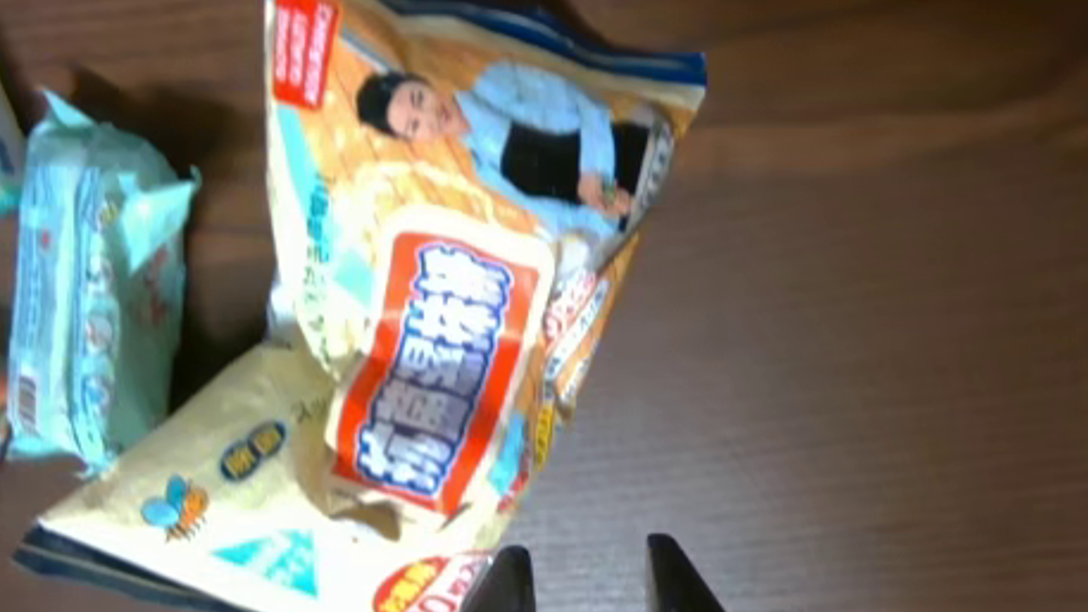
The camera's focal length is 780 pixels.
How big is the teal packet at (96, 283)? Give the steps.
True size ≈ 10.1 cm
Opposite edges: (75, 453), (117, 130)
Size in the image = √((117 - 75)² + (453 - 130)²) = 326 px
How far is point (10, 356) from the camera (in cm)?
25.4
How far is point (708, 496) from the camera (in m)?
0.26
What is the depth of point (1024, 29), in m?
0.24
